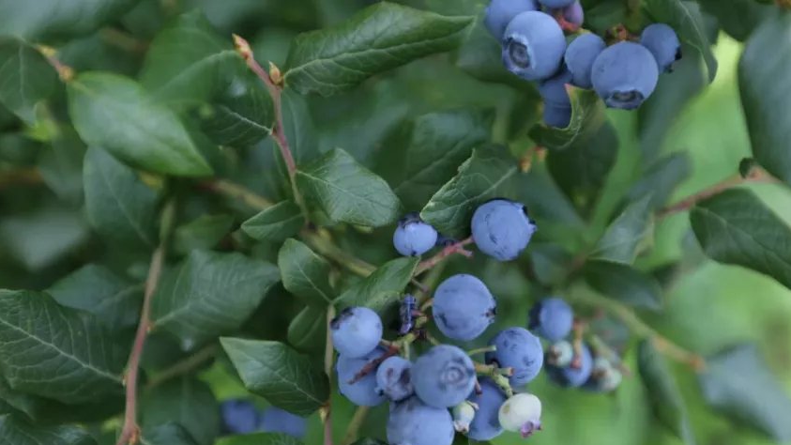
The blueberry at pixel (624, 75) is roughly 0.6 inches across.
The depth of the blueberry cluster at pixel (445, 368) is 10.7 inches.
Going straight from the blueberry cluster at pixel (445, 368) to the blueberry at pixel (624, 75) covers 3.0 inches.
